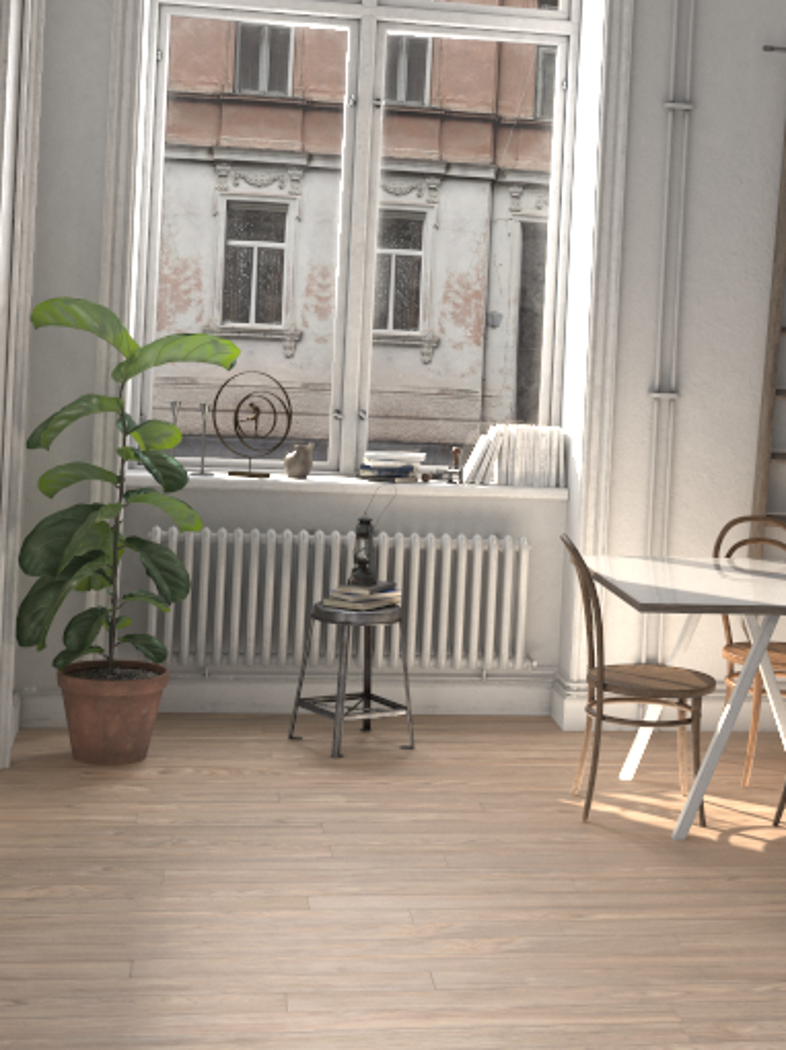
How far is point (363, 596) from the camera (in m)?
6.920
